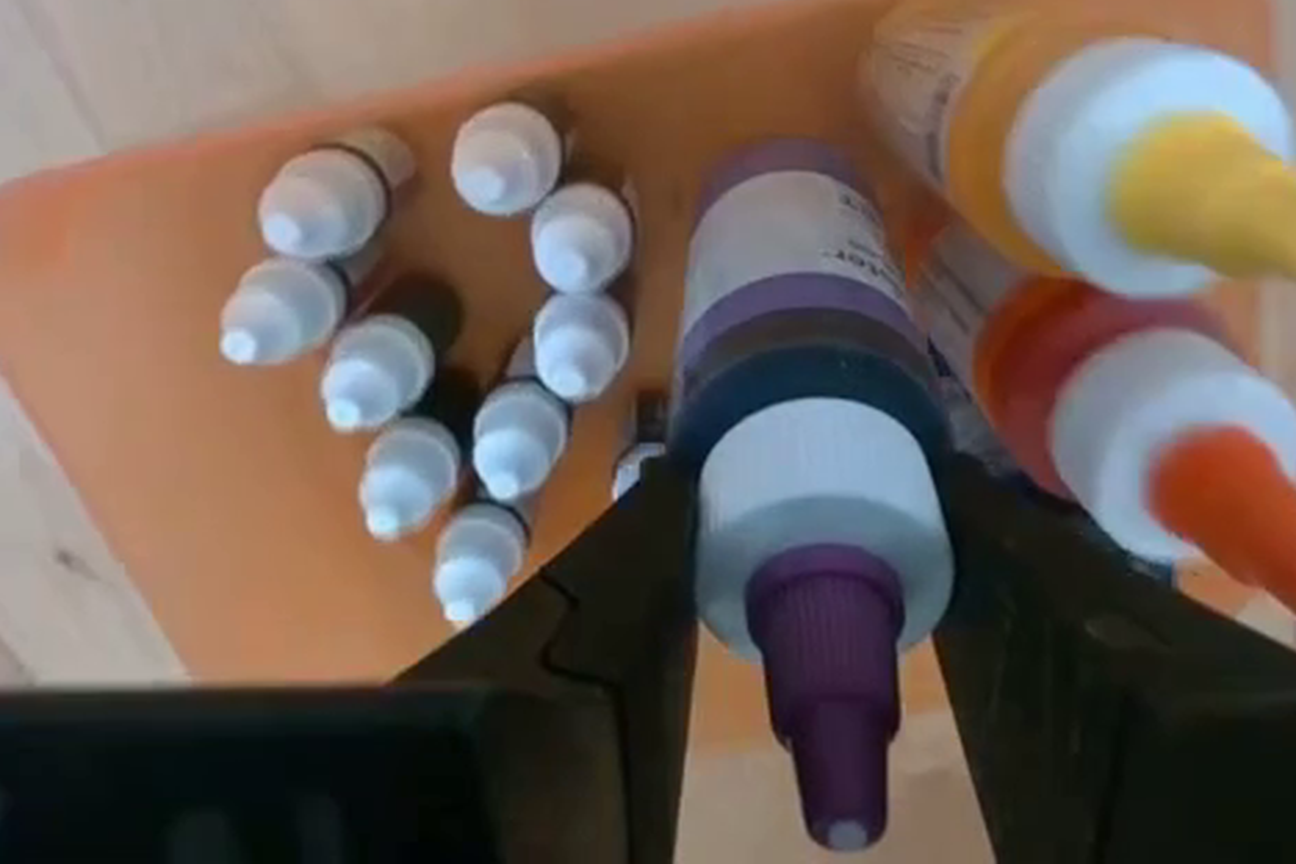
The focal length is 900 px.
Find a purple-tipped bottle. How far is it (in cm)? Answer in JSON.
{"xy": [823, 591], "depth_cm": 8.2}
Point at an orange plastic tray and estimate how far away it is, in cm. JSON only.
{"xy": [109, 245], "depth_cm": 18.9}
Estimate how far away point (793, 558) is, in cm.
8.4
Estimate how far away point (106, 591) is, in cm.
22.4
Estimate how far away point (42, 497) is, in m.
0.212
